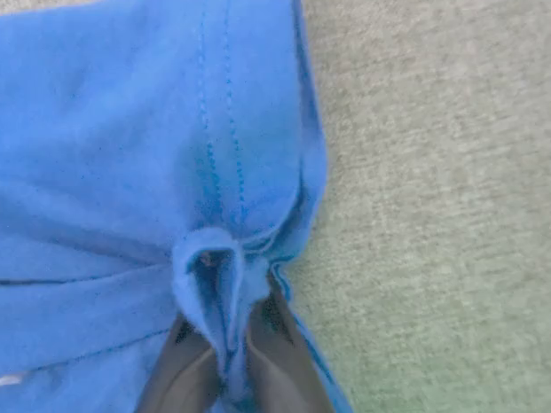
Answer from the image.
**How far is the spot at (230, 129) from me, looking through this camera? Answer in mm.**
89 millimeters

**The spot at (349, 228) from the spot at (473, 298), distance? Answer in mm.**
29 millimeters

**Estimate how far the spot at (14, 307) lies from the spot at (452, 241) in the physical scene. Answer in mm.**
99 millimeters

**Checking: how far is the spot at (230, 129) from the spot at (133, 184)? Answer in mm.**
24 millimeters

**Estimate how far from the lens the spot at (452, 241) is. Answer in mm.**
97 millimeters

